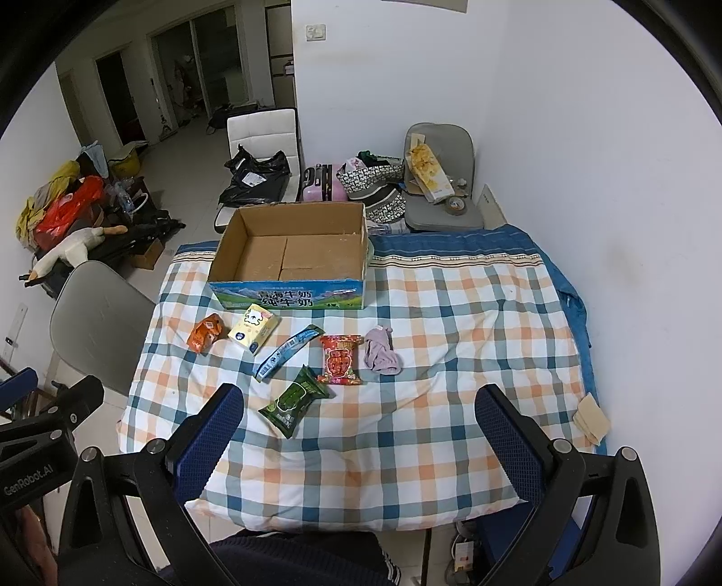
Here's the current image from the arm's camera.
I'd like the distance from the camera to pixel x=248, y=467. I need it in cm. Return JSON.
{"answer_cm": 39}
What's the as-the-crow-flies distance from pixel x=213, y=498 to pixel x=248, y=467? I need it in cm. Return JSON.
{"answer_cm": 10}
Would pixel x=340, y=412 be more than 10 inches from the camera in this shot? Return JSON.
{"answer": true}
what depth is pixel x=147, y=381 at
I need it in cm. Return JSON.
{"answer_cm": 47}
